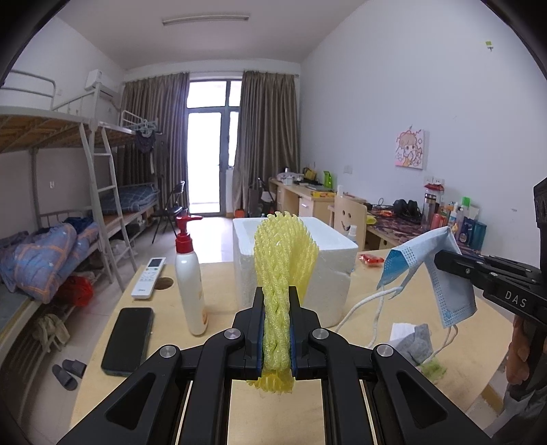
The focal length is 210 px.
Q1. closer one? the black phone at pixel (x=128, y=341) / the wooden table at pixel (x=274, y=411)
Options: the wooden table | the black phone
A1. the wooden table

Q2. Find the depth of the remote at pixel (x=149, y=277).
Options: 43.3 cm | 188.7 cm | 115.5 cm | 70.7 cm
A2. 43.3 cm

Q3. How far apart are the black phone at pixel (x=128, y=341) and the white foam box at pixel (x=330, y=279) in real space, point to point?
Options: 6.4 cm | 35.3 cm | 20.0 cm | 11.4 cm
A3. 35.3 cm

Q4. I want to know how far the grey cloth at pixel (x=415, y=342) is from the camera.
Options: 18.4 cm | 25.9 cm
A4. 25.9 cm

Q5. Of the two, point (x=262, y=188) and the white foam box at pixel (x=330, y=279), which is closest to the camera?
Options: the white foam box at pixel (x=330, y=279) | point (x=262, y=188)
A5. the white foam box at pixel (x=330, y=279)

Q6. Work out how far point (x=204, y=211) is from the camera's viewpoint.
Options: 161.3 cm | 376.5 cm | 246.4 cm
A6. 376.5 cm

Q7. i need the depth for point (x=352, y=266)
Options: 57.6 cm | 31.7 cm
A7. 31.7 cm

